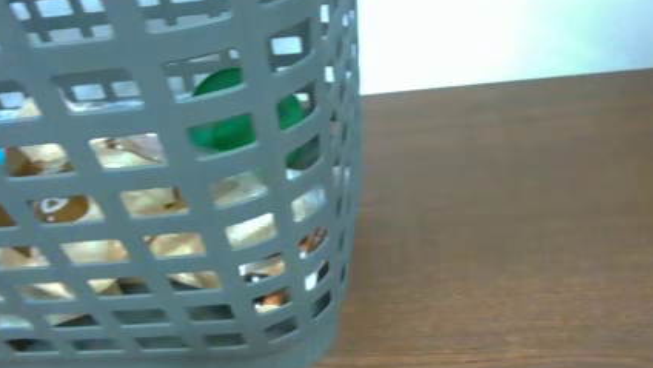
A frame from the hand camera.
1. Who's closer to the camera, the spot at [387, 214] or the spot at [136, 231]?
spot at [136, 231]
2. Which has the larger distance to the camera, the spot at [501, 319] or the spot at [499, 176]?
spot at [499, 176]
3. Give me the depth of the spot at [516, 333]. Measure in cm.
28.3
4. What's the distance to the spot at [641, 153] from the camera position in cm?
41.9
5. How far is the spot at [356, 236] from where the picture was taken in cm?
38.7
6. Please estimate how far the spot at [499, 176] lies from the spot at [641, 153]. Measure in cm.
13.0
